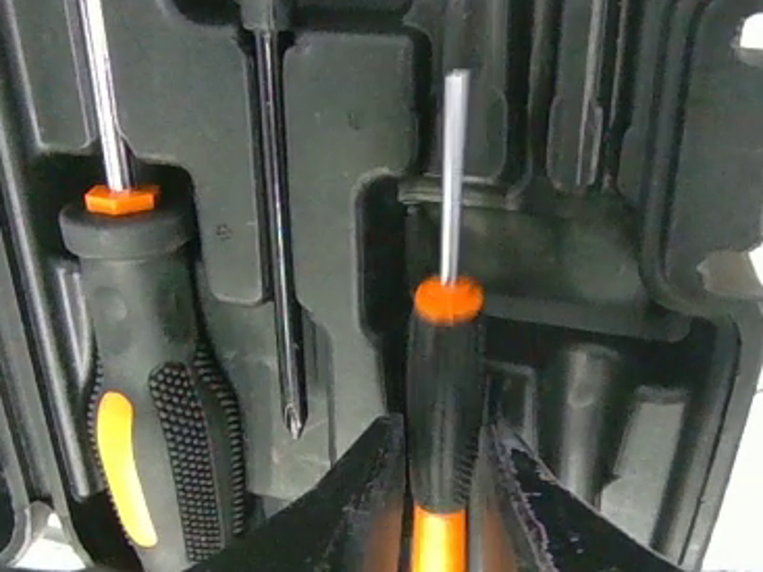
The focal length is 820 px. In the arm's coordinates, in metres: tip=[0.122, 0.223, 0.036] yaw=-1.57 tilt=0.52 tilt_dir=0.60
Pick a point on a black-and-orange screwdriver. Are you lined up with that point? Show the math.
Black-and-orange screwdriver: pixel (443, 394)
Where the gripper would land: (440, 437)
Offset right in the image: about 0.003 m
Offset up in the image: about 0.013 m
Image right, in the arm's axes = (cos(yaw), sin(yaw)) = (cos(-1.57), sin(-1.57)) = (0.001, -1.000)
Image up, in the arm's axes = (-sin(yaw), cos(yaw)) = (1.000, 0.001)
Move = offset right * image right + offset up * image up = 0.003 * (0.001, -1.000) + 0.013 * (1.000, 0.001) = (0.013, -0.003) m
New position = tip + move = (0.122, 0.223) + (0.013, -0.003) = (0.135, 0.220) m
Distance to move = sqrt(0.013^2 + (-0.003)^2) = 0.013 m
Lined up (within 0.02 m)? 0.013 < 0.02, so yes
